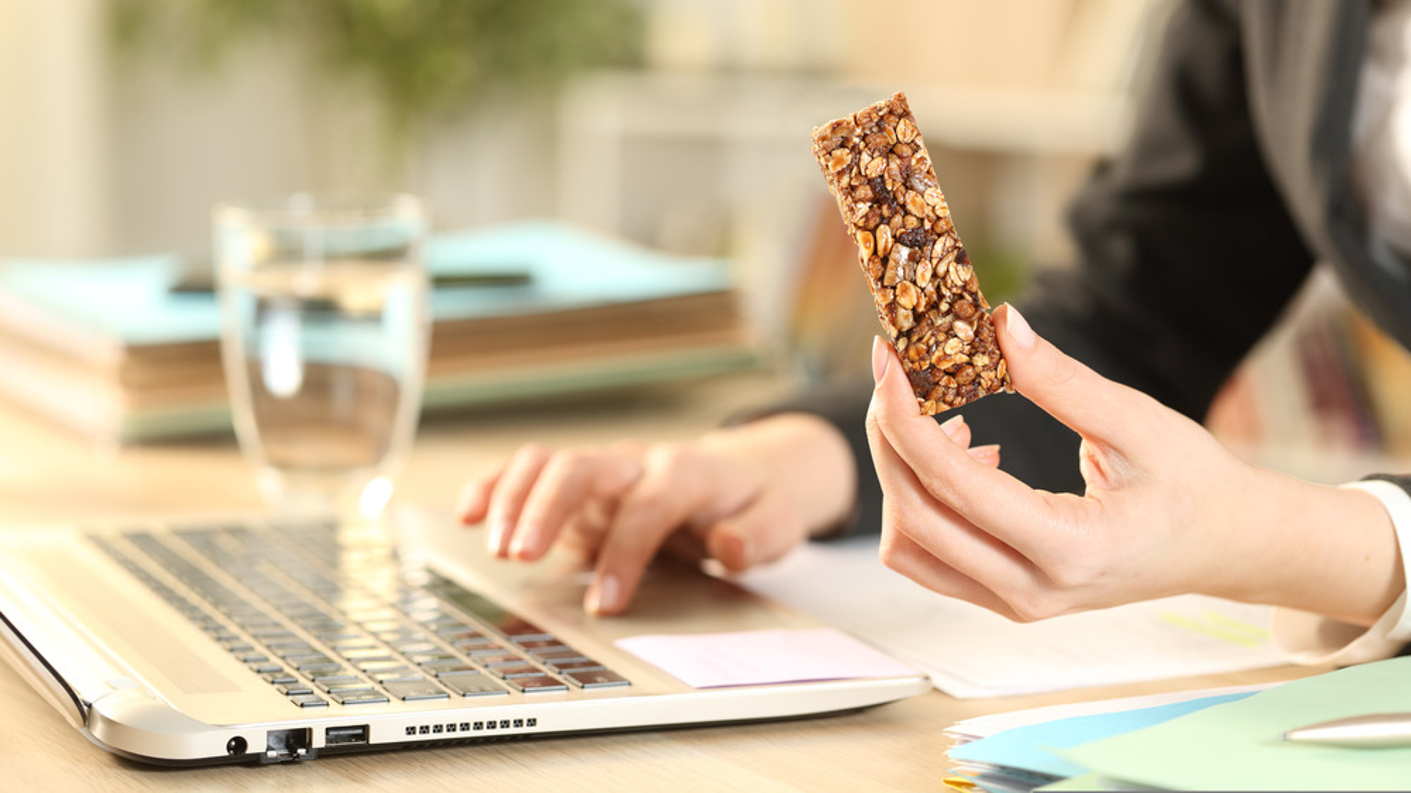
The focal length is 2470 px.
- Check whether the width of the glass of water is under 10 centimetres. Return a boolean.
= true
- Please identify which of the glass of water and the white paper sheet at (1013,646) is nearest the camera.
= white paper sheet
- How far does the laptop keyboard lie from the point of view of this shot? (Unit: cm) Number only.
= 76.1
- how long is the glass of water
(Unit: cm) Number only.
= 12.4
